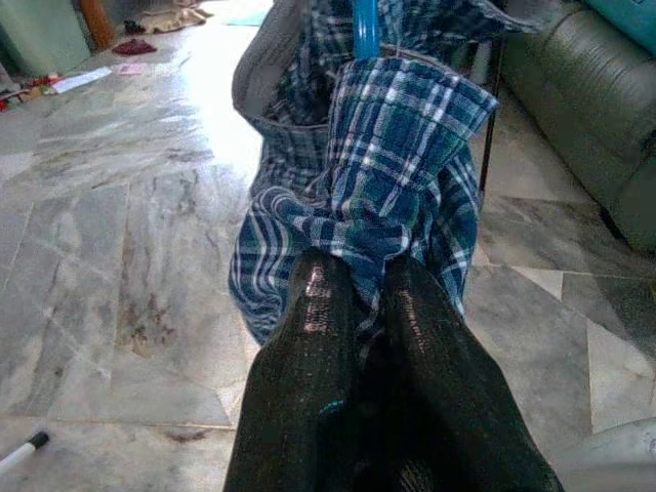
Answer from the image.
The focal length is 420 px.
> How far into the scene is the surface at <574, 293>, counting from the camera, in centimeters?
108.7 centimeters
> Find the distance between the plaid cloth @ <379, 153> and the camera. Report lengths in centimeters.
9.1 centimeters
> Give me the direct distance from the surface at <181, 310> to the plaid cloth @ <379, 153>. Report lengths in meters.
1.047 meters
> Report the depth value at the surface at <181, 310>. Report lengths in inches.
41.2 inches
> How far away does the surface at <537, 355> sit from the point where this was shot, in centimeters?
97.4 centimeters
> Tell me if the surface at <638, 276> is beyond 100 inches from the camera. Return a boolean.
false
